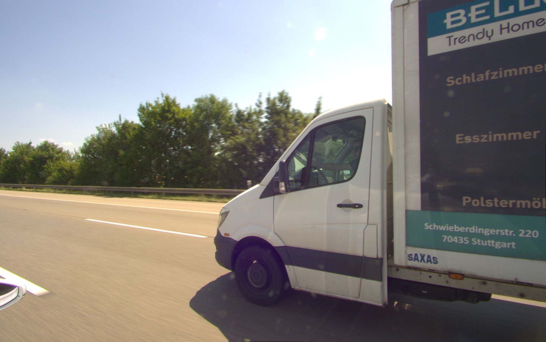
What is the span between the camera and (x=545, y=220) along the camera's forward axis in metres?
1.90

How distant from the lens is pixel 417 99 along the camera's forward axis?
2561 mm

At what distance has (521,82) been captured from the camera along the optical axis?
1.97 meters

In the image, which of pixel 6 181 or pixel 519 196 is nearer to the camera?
pixel 519 196

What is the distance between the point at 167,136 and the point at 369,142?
25.3m

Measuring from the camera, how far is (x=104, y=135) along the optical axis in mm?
31925

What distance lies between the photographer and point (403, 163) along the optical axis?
9.08 ft

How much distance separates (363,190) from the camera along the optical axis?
238 centimetres

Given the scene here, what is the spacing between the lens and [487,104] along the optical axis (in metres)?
2.08

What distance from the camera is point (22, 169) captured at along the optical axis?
42.9 m

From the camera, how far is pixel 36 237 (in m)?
7.17

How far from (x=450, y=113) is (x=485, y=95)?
1.09 feet

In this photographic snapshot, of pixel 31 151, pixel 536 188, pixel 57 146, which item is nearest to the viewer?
pixel 536 188

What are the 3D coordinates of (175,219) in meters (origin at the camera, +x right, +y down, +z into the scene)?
(-3.61, 1.53, 10.26)

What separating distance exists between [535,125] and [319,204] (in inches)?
70.4

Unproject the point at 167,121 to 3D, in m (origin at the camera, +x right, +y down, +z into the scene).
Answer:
(-9.74, -4.79, 25.64)

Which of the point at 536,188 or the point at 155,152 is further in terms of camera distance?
the point at 155,152

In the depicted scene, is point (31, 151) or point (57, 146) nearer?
point (57, 146)

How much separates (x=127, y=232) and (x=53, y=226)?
9.61 ft

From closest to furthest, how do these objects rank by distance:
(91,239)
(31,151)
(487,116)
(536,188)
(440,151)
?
1. (536,188)
2. (487,116)
3. (440,151)
4. (91,239)
5. (31,151)

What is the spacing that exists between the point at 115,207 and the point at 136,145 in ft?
44.1

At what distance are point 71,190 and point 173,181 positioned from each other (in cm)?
1294

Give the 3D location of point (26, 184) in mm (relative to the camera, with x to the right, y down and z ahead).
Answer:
(-30836, 1041, 34941)
